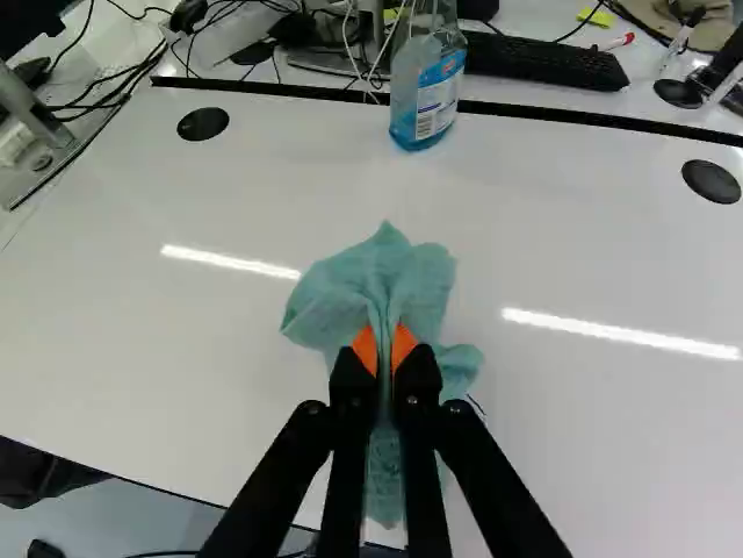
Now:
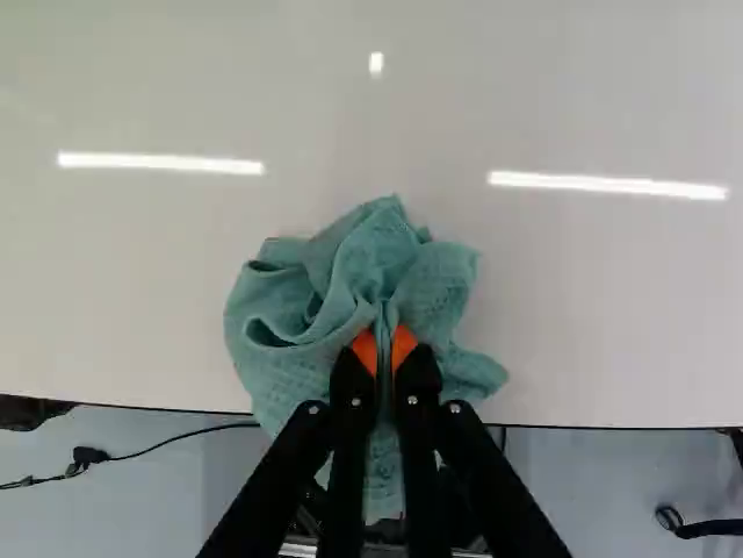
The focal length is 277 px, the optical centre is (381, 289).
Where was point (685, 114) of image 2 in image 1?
[680, 323]
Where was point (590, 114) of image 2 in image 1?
[609, 317]
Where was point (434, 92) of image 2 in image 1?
[498, 289]
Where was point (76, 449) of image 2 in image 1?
[34, 541]
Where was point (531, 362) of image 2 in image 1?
[587, 519]
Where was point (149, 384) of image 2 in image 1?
hidden
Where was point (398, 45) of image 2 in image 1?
[474, 258]
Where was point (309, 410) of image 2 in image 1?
on the gripper
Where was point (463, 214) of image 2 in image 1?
[522, 378]
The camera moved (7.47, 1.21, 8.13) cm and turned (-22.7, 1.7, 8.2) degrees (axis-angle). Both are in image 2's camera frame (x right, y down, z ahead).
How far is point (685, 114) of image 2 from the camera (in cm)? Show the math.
Same point in image 1: (680, 323)
Lens distortion: too large to triangulate
Depth by eye ≈ 20.8 cm
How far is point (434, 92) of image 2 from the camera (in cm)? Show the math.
Same point in image 1: (498, 289)
Lens distortion: small
Without the rotation = (498, 289) rotated by (22.7, -1.7, -8.2) degrees = (489, 156)
Parallax in y = 156 − 92 = 64 px
Pixels from centre = 156 − 289 = -133 px
Depth = (focal length × move down − pixels from centre × move ahead) / parallax = (277 × 1.21 − (-133) × 8.13) / 64 = (335.17 − (-1081.29)) / 64 = 1416.46 / 64 = 22.1 cm
